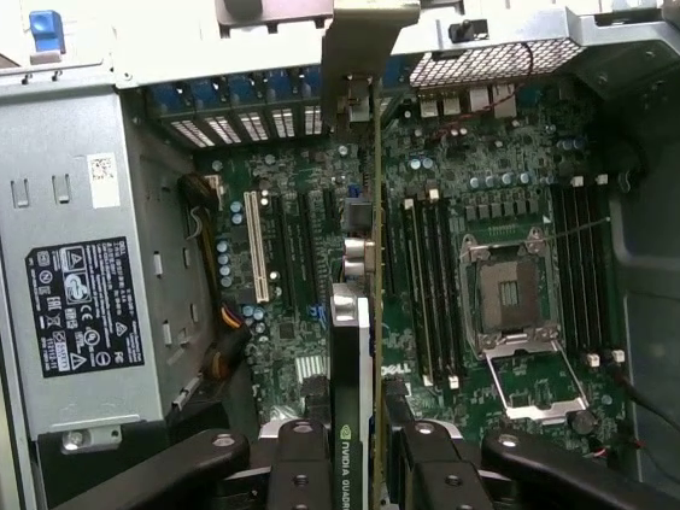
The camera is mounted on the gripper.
Compute the norm of the vector from the surface at <387, 320> to the surface at <134, 494>. Report lengths in centimeters. A rough figure will do. 32
Give me the range from the camera to the surface at <10, 356>. Report lengths in centimeters. A rough figure will do. 22
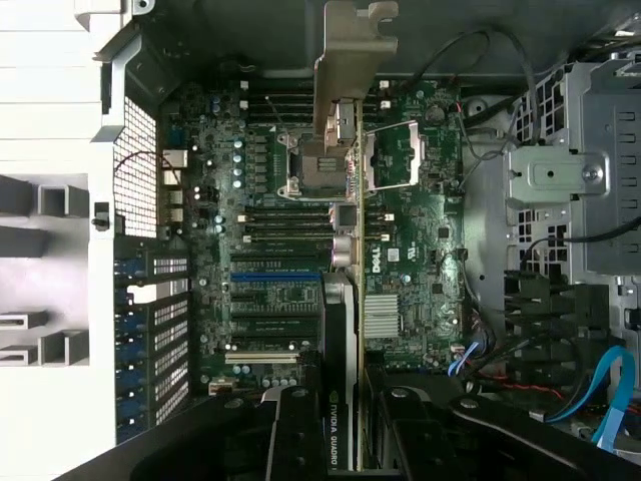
Compute the norm of the vector from the surface at <393, 372> to the surface at <486, 233>. Report lengths in centimeters. A rough figure will do. 18
Give me the range from the camera to the surface at <244, 215>. Report lengths in centimeters. A rough figure will do. 39
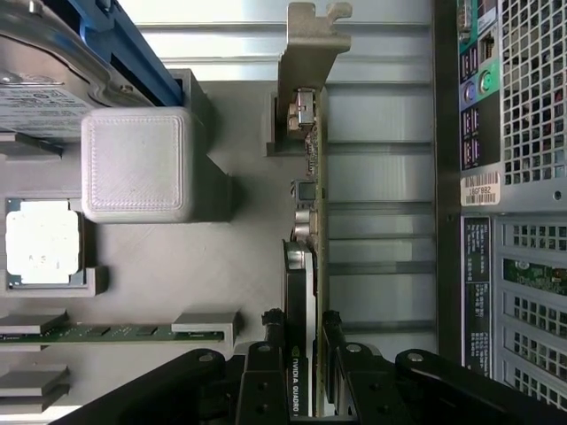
Compute the norm of the vector from the surface at <202, 406> to the surface at <438, 116>. Report lengths in centimeters. A rough figure will do. 20
Give me the range from the camera to the surface at <431, 271>. Report lengths in centimeters. A rough figure will do. 23
